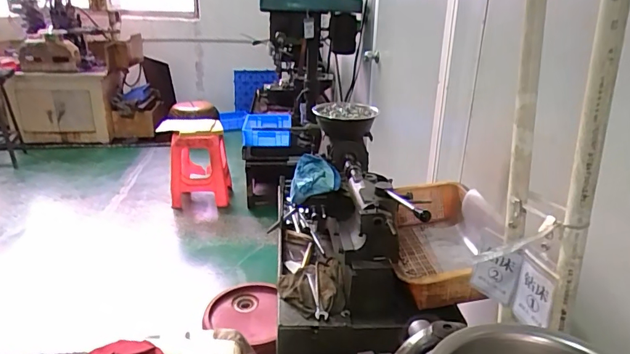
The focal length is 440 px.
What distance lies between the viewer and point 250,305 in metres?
1.51

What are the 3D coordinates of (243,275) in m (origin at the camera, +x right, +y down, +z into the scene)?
(-0.391, 0.540, 2.445)

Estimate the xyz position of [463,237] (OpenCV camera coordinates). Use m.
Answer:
(0.387, 0.158, 1.158)

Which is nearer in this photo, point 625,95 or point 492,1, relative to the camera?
point 625,95

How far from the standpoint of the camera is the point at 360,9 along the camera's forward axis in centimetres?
260.3

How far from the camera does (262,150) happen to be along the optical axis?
2.96 meters

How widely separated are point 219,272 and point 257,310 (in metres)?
1.06

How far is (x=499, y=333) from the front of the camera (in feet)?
1.30

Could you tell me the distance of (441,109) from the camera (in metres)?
2.08

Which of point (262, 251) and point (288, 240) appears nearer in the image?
point (288, 240)

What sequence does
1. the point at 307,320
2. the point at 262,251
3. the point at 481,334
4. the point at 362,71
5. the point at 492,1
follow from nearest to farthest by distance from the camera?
the point at 481,334
the point at 307,320
the point at 492,1
the point at 262,251
the point at 362,71

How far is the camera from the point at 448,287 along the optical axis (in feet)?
2.92

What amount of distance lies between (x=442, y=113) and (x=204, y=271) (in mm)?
1573

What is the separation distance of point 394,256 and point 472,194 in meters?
0.37

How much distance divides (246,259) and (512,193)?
2028 millimetres

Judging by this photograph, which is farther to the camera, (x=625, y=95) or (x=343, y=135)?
(x=343, y=135)

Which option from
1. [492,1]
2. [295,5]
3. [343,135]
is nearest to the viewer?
[343,135]

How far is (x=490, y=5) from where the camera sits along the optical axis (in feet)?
5.05

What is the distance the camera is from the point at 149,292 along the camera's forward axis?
2648 mm

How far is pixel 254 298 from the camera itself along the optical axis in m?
1.52

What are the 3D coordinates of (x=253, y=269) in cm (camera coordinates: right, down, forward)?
(-33.7, 50.9, 244.1)

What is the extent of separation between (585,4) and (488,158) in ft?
2.40

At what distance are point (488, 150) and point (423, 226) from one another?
0.41m
